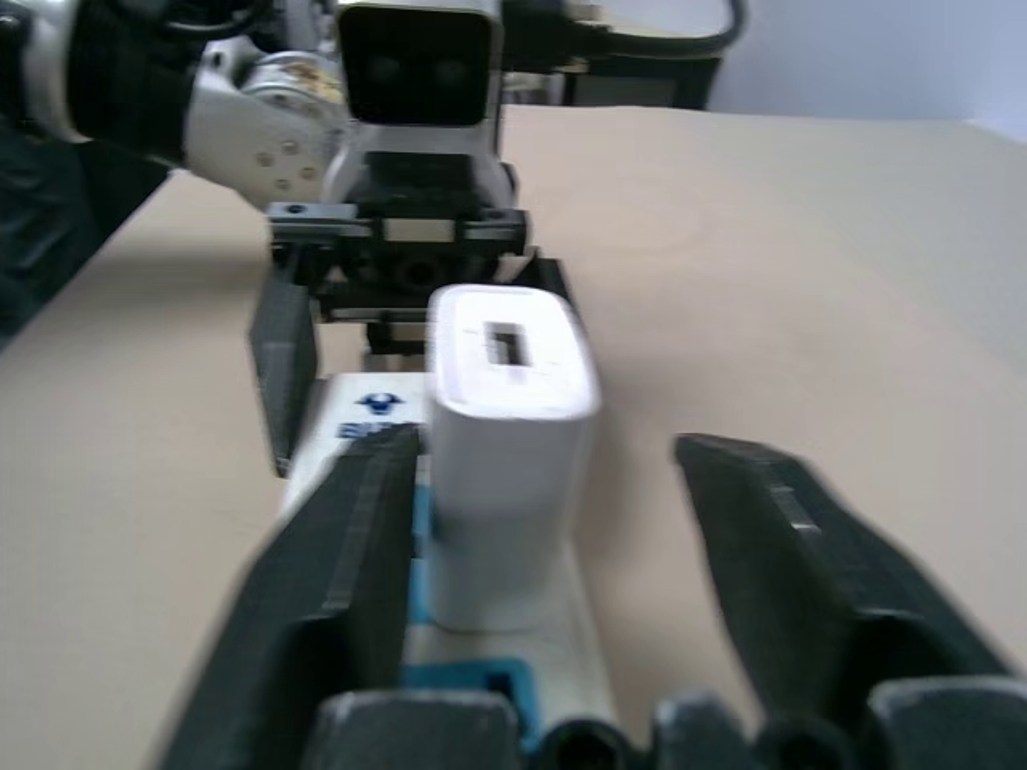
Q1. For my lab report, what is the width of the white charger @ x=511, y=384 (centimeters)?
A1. 2.5 cm

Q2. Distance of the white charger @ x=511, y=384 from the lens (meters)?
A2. 0.101 m

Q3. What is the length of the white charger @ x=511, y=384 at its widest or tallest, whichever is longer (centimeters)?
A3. 6.7 cm

